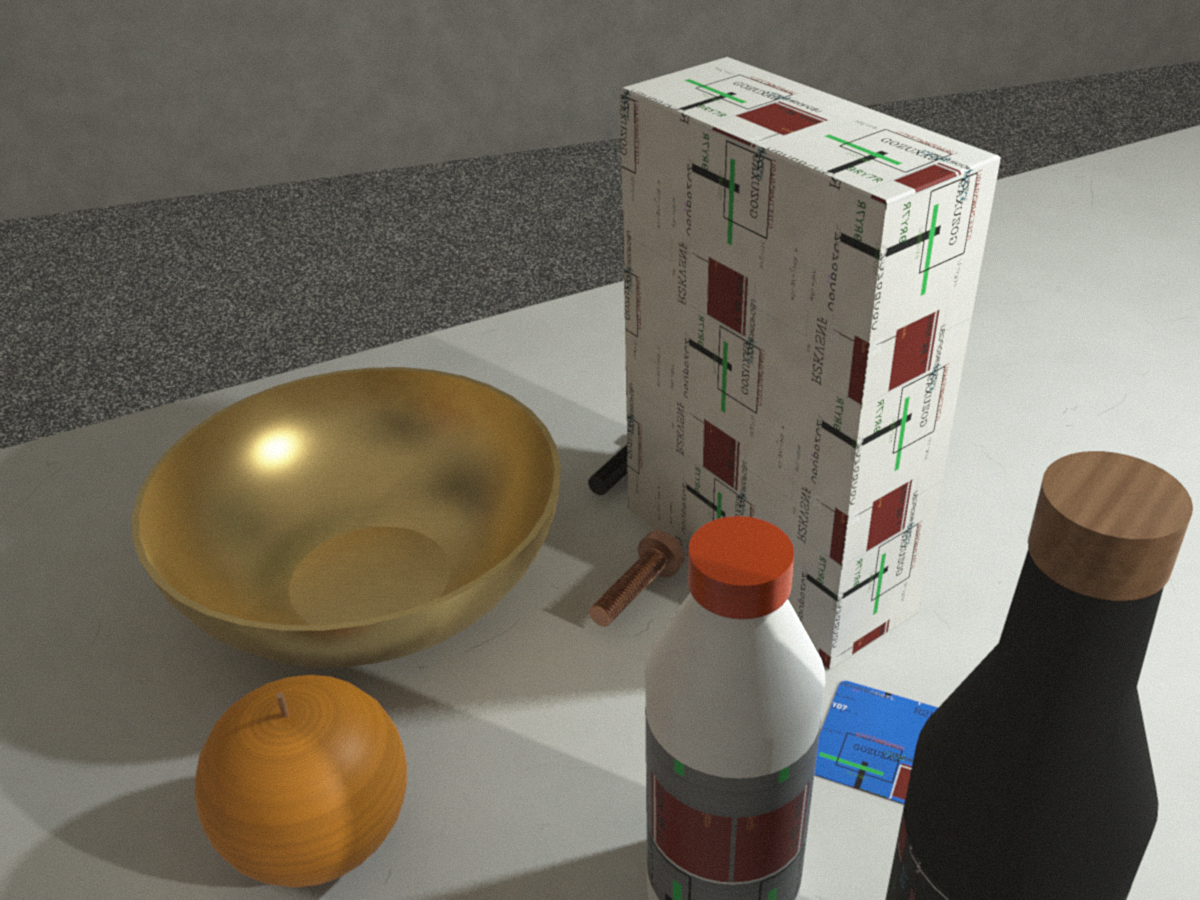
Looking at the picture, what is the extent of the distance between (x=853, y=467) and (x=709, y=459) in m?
0.093

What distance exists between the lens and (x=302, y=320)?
2129 mm

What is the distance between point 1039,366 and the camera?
0.713m

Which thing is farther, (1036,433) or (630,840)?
(1036,433)

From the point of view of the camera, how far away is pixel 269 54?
8.070 ft

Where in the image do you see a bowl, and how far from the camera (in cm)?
(349, 514), 60.9 cm

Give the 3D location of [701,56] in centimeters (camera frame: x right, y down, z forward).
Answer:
(23.2, -90.1, 271.1)

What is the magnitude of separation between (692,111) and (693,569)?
0.677ft

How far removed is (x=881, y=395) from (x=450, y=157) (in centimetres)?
238.0

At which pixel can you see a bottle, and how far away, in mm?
(731, 724), 345 mm

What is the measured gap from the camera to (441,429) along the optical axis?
616 millimetres

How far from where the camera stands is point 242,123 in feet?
8.285

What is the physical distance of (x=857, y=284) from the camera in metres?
0.415

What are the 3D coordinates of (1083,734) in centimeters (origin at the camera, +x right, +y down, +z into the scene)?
(11.1, 6.5, 27.1)

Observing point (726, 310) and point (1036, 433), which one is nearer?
point (726, 310)

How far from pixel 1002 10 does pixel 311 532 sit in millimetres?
2737

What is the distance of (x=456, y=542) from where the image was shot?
0.590 m

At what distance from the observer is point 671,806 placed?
378 millimetres

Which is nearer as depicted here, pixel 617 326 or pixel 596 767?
pixel 596 767
